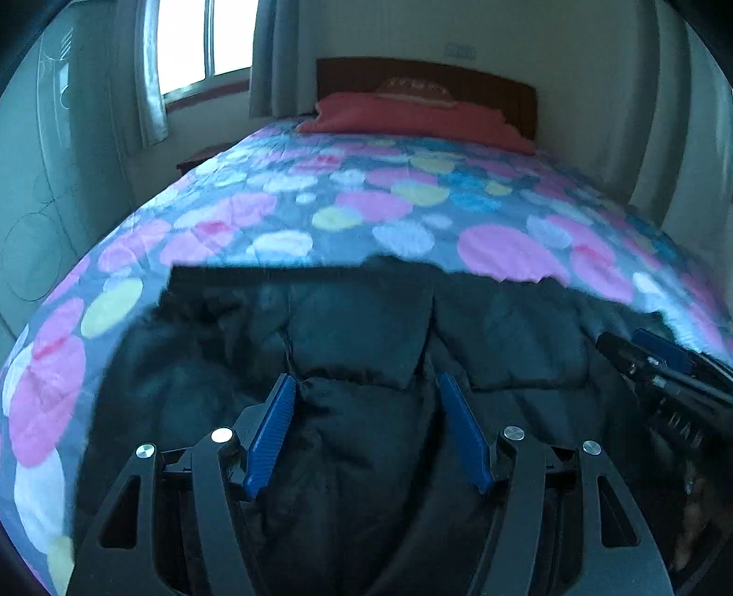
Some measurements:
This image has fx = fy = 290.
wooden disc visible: nope
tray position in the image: not in the image
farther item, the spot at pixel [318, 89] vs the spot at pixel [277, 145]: the spot at pixel [318, 89]
